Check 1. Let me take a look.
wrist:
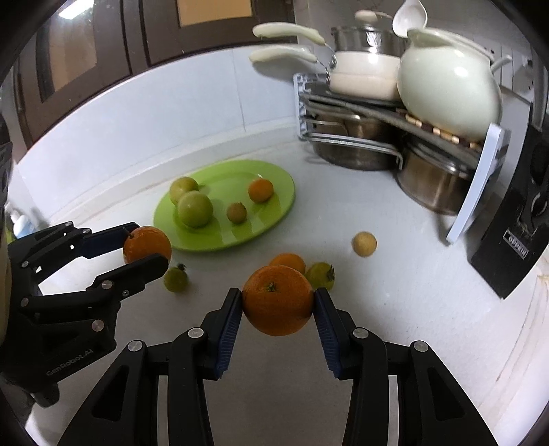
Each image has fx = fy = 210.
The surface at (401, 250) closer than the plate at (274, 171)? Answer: yes
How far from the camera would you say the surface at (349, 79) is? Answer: 0.263m
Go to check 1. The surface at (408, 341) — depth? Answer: 0.150m
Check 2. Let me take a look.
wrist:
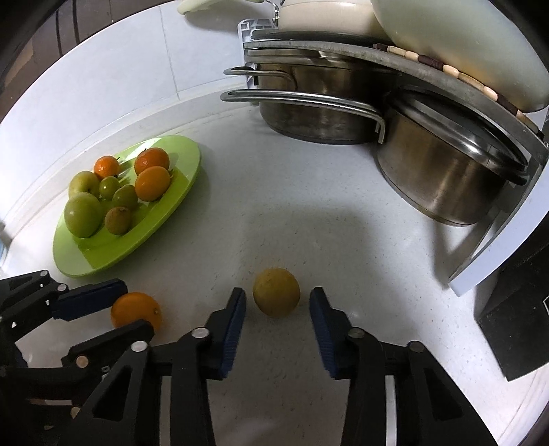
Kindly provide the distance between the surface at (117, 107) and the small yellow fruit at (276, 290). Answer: 0.398m
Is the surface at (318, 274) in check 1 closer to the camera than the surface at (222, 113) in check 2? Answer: yes
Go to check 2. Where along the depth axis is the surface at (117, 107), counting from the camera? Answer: 0.236m
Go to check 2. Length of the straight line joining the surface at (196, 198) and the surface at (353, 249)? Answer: 0.147m
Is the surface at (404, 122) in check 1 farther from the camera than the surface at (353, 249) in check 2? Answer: yes
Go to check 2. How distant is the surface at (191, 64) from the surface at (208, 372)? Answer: 0.406m
